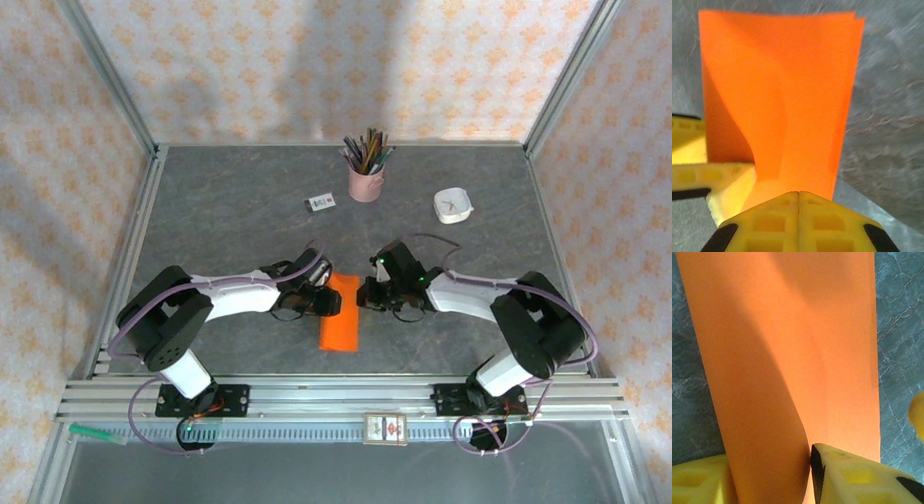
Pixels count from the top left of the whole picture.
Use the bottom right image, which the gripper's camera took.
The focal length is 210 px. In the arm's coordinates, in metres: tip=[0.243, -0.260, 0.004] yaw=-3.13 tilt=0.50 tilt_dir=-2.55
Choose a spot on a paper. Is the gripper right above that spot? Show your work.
Paper: at (779, 346)
Spot straight below the gripper: (773, 454)
Offset right in the picture ≈ 0.001 m
Offset up in the picture ≈ 0.049 m
Picture right, in the arm's axes = (cos(yaw), sin(yaw)) = (cos(-3.13), sin(-3.13)) = (-1.000, -0.012)
Picture up, in the arm's axes = (-sin(yaw), cos(yaw)) = (0.012, -1.000)
Move = offset right × picture right + offset up × picture up = 0.001 × (-1.000, -0.012) + 0.049 × (0.012, -1.000) = (0.000, -0.049) m
Target = tip + move = (0.243, -0.260) + (0.000, -0.049) = (0.243, -0.309) m
Distance to move = √(0.000² + (-0.049)²) = 0.049 m
Lined up (within 0.02 m)? 0.049 ≥ 0.02, so no
